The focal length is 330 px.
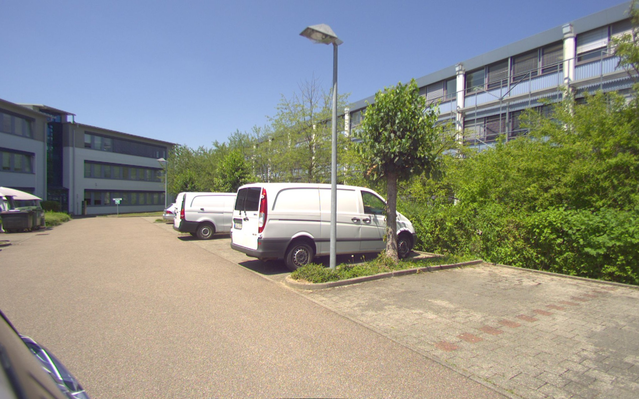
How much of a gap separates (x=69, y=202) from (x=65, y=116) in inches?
358

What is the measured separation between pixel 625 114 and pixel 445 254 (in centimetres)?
494

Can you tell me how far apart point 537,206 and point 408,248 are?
334 centimetres

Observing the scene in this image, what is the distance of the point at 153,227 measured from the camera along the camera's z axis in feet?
69.0

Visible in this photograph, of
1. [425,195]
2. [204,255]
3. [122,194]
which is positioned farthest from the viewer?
[122,194]

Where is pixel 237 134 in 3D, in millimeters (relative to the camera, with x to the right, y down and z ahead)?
(-8321, -6702, 35902)

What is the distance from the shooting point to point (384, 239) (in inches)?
280

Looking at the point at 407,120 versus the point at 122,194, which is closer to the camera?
the point at 407,120

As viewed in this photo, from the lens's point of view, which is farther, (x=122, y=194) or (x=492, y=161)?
(x=122, y=194)

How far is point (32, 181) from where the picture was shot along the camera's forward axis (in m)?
31.3

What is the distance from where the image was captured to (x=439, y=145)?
6.64 m

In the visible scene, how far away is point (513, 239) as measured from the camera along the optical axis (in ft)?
25.1

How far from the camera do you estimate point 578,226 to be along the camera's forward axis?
257 inches

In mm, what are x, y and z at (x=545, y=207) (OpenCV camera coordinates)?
(5082, 207, 7315)

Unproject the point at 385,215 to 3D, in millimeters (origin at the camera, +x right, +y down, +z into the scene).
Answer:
(1796, 419, 8420)

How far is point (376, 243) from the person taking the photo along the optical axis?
324 inches

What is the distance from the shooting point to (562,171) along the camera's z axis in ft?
24.3

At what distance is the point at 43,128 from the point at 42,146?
5.72 ft

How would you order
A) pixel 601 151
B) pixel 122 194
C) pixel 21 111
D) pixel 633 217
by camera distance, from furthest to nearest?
pixel 122 194 > pixel 21 111 > pixel 601 151 > pixel 633 217

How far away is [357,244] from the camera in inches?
309

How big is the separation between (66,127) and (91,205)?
28.4 feet

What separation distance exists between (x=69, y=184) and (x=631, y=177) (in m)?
44.1

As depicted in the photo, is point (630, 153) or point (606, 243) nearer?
point (606, 243)
